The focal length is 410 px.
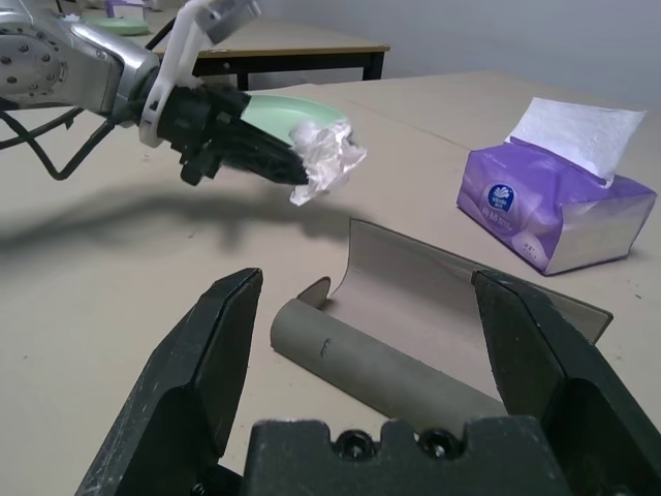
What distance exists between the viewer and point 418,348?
0.239 metres

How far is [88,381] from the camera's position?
19.9 cm

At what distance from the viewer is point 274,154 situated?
293 mm

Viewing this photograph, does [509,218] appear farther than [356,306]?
Yes

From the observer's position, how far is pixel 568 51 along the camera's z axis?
49.01 inches

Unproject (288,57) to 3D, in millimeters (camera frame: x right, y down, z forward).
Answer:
(-108, -551, 1194)

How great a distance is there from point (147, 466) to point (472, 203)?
35.8 cm

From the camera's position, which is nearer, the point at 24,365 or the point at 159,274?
the point at 24,365

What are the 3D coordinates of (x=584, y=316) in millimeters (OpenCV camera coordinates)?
(134, 38, 209)

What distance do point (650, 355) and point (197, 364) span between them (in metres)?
0.289

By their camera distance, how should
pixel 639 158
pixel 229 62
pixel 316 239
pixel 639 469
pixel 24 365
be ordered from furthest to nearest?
pixel 229 62, pixel 639 158, pixel 316 239, pixel 24 365, pixel 639 469

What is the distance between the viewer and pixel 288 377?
0.702 feet

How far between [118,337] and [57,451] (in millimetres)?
66

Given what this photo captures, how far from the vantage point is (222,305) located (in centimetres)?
9.8

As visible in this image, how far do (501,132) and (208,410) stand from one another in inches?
25.97

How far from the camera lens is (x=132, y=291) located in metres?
0.258

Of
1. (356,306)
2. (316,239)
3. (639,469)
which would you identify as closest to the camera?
(639,469)

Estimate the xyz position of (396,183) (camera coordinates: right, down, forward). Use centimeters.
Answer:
(7.6, -6.6, 43.8)

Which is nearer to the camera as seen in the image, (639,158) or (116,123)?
(116,123)

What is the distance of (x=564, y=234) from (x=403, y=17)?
1.662m

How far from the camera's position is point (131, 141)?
0.473m

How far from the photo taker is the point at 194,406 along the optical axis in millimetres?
78

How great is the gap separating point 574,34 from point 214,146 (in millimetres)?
1370
